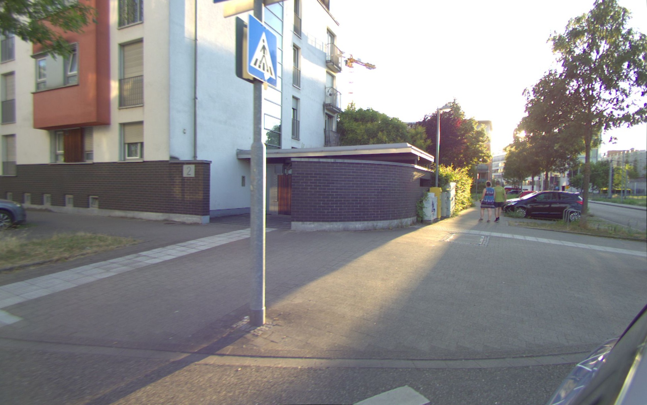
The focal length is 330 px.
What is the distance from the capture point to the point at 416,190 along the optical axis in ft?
38.1

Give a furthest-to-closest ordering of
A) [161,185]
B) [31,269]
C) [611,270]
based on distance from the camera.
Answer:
[161,185] → [611,270] → [31,269]

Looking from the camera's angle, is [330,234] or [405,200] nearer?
[330,234]

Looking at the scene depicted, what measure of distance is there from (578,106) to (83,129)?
19326 mm

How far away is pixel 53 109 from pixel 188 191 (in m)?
7.28

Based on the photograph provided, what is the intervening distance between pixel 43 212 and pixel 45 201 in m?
1.17

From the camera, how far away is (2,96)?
16.0 metres

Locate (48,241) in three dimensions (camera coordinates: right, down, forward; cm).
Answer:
(-598, 92, 740)

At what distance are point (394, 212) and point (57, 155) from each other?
14.4 metres

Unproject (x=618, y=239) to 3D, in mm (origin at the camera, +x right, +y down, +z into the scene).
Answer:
(9389, 1225, 10486)

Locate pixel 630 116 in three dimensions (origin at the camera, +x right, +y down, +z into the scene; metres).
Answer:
(11.59, -2.93, 12.45)

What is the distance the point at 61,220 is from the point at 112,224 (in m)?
2.38

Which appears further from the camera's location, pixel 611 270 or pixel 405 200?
pixel 405 200

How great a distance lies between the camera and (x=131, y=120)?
11962mm

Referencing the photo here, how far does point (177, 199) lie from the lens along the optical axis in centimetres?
1107

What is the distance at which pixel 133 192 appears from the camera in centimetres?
1201

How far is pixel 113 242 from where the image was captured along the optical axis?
7296mm

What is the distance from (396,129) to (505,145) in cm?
2164

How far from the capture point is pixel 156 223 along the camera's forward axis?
34.5ft

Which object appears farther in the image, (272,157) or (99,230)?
(272,157)

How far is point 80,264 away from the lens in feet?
18.8

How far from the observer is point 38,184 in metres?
14.7

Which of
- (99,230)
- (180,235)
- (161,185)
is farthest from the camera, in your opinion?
(161,185)
